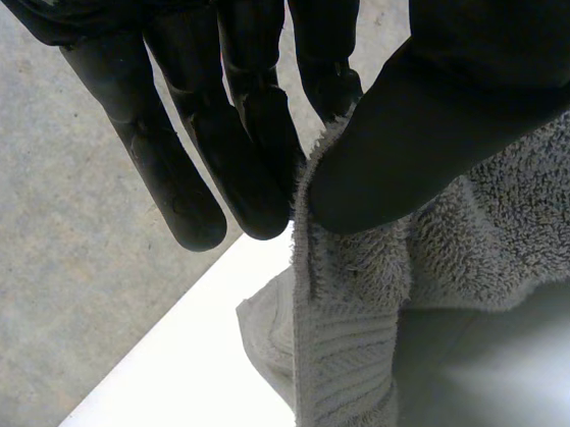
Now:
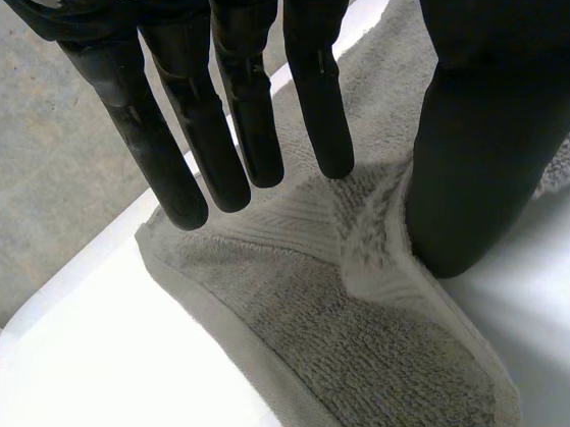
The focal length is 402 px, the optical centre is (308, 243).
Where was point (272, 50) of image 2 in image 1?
hidden
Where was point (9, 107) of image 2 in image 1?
[52, 255]
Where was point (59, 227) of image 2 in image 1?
[90, 353]
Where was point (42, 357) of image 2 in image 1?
out of view
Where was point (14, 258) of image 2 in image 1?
[50, 385]
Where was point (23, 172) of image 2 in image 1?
[61, 308]
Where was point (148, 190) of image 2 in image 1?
[169, 312]
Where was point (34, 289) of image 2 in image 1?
[66, 413]
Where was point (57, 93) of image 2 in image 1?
[91, 239]
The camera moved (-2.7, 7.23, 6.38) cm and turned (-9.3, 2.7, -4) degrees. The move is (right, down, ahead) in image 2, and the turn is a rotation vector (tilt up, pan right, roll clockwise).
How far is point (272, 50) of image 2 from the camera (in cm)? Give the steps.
Match in image 1: hidden, so can't triangulate
Estimated depth ≈ 65.1 cm
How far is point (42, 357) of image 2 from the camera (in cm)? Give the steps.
Match in image 1: out of view, so can't triangulate
Estimated depth ≈ 38.9 cm
